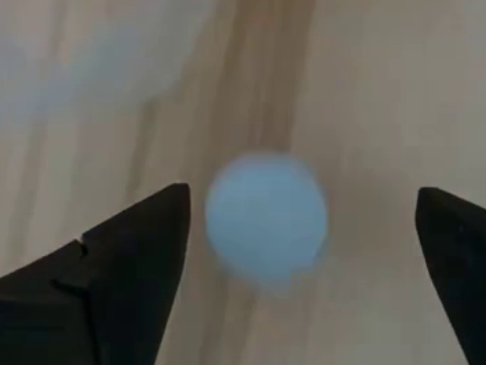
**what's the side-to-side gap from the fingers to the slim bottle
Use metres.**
left: 0.011

